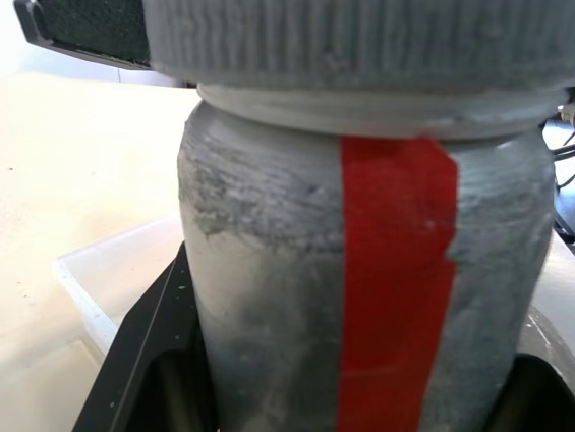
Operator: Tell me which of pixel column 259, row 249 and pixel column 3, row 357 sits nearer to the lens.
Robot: pixel column 259, row 249
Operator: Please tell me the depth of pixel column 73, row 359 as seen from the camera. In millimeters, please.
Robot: 189
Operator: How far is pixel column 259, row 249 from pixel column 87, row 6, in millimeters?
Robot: 47
